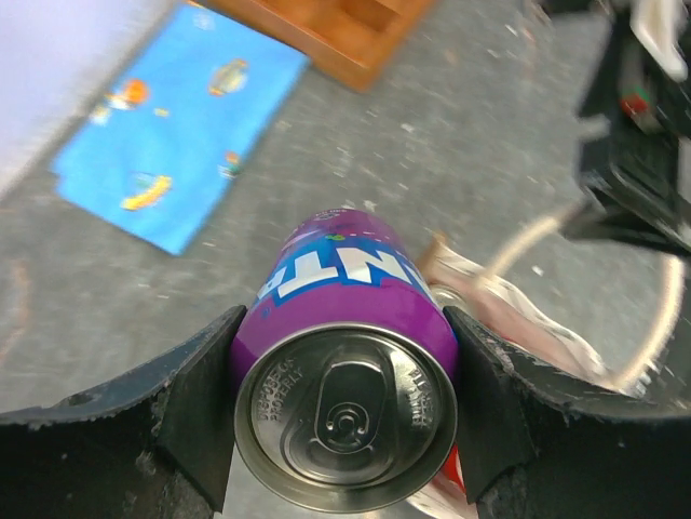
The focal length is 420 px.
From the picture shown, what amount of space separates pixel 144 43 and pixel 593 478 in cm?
61.4

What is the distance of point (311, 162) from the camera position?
490 mm

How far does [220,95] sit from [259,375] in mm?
472

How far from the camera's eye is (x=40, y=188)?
463 mm

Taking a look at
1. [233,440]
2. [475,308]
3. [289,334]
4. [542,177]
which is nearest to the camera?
[289,334]

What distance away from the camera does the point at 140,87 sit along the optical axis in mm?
494

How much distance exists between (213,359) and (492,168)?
468 millimetres

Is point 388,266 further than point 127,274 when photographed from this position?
No

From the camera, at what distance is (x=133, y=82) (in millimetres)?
495

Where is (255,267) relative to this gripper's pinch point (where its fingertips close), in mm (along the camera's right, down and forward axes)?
(-102, -10, 306)

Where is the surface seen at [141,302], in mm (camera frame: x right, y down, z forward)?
(-220, 45, 439)

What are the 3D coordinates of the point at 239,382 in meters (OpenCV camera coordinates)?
(-0.028, 0.031, 0.104)

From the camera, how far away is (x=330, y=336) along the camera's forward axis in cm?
9.5

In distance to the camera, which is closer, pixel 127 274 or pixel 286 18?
pixel 127 274

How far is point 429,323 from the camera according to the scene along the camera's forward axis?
0.338 ft

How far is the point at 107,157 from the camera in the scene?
1.547ft

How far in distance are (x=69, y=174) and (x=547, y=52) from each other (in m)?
0.605

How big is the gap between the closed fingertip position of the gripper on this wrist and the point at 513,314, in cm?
22.7

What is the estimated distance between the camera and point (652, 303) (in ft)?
1.553

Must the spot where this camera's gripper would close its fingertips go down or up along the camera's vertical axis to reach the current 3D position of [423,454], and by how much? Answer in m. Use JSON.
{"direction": "down", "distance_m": 0.030}

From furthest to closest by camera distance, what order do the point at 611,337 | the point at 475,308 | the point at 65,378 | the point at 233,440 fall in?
the point at 611,337, the point at 65,378, the point at 475,308, the point at 233,440

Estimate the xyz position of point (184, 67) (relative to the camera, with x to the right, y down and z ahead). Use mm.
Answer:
(-202, -229, 502)

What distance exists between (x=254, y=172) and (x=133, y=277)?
0.567 ft

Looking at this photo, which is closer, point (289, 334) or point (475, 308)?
point (289, 334)

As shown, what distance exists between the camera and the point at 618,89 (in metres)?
0.166

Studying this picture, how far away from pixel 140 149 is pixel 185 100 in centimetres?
7.8

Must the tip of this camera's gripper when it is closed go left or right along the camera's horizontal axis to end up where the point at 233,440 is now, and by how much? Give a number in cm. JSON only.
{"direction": "left", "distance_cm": 3.0}
